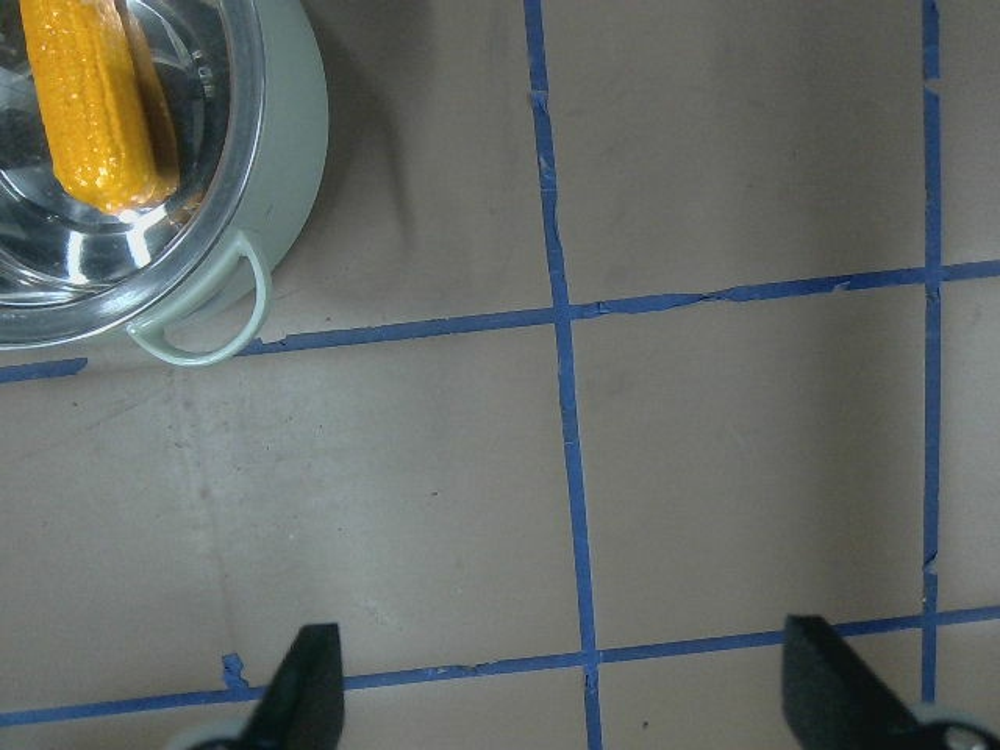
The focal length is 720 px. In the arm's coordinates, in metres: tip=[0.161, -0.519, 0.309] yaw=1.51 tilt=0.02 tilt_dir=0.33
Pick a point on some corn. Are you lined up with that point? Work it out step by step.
Corn: at (99, 108)
Where the gripper would land: (519, 411)
Error right in the image: about -0.201 m
Error up in the image: about 0.168 m
Image right, in the arm's axes = (cos(yaw), sin(yaw)) = (cos(1.51), sin(1.51)) = (0.061, 0.998)
Image up, in the arm's axes = (-sin(yaw), cos(yaw)) = (-0.998, 0.061)
Move = error right * image right + error up * image up = -0.201 * (0.061, 0.998) + 0.168 * (-0.998, 0.061) = (-0.180, -0.190) m
Target = tip + move = (0.161, -0.519) + (-0.180, -0.190) = (-0.019, -0.709) m
Distance to move = sqrt((-0.180)^2 + (-0.190)^2) = 0.262 m
Lined up (within 0.02 m)? 0.262 >= 0.02, so no
